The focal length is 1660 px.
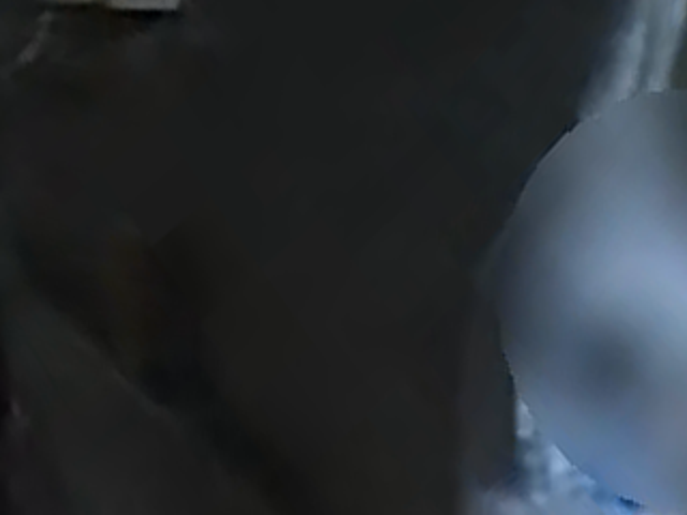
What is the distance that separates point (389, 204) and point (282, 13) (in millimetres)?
109

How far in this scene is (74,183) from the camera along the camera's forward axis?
1004mm

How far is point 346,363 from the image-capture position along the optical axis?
0.839m

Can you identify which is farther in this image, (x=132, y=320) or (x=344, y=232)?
(x=132, y=320)

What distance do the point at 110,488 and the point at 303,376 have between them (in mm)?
182

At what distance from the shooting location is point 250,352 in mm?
883

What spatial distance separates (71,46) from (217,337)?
176 millimetres

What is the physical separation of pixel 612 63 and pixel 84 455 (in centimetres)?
57.7

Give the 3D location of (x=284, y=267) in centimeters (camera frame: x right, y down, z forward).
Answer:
(-3.1, 0.5, 87.1)

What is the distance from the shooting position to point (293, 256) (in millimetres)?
870

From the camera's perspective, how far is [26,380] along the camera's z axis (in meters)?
1.103

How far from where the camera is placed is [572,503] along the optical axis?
0.483 metres

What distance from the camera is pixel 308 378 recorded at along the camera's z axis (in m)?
0.860

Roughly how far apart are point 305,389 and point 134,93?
189 millimetres

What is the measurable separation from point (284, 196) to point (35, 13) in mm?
165

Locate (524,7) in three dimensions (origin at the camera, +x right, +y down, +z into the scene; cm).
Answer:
(8.2, -11.4, 76.1)

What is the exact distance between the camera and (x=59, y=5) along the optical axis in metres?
0.859

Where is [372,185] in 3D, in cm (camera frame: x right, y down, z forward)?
(1.4, -3.6, 83.1)

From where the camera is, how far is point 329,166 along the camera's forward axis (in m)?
0.845
